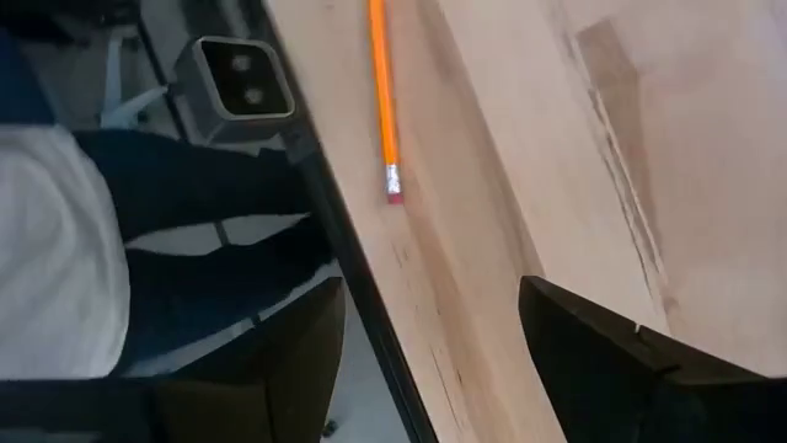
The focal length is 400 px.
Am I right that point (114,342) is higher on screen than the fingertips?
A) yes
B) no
B)
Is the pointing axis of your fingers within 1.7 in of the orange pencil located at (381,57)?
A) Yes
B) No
B)
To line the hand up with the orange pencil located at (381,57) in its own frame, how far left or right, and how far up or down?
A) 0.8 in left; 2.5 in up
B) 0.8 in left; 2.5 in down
A)
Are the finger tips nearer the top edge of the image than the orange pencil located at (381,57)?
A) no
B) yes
A)
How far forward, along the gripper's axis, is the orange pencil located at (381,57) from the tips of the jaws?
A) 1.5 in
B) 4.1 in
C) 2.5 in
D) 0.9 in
B)
